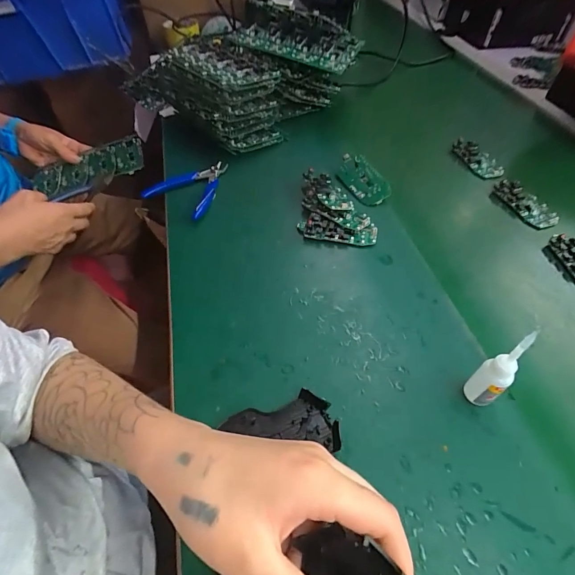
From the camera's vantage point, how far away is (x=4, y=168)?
0.613 metres

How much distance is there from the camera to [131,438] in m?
0.216

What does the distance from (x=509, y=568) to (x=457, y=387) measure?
131 mm

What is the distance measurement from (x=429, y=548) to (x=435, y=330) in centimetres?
18.3

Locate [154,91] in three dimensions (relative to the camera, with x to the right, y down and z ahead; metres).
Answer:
(-0.254, -0.375, 0.678)

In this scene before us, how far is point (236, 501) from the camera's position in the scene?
17.0 cm

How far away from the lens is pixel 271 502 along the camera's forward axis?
0.168 meters

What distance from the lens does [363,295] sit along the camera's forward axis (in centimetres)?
39.0

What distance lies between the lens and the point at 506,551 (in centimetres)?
25.0

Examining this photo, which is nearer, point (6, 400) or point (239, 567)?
point (239, 567)

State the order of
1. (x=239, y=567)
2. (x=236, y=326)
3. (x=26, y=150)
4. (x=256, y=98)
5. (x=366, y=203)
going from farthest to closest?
1. (x=26, y=150)
2. (x=256, y=98)
3. (x=366, y=203)
4. (x=236, y=326)
5. (x=239, y=567)

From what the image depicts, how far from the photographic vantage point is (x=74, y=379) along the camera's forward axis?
28.3 centimetres

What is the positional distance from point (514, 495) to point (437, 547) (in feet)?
0.239

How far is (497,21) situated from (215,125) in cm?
73.8

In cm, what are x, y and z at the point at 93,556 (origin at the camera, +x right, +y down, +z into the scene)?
(-15.5, 21.5, 28.4)

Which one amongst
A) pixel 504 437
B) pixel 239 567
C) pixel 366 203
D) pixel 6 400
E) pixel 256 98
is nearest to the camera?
pixel 239 567

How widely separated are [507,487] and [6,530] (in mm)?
337

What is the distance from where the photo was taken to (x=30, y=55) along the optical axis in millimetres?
781

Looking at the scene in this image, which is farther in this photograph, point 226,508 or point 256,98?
point 256,98

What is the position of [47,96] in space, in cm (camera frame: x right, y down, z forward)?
(-71.6, -56.8, 105.7)

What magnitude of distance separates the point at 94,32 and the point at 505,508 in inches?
42.78

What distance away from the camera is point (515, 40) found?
2.837 feet

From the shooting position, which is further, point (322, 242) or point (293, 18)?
point (293, 18)
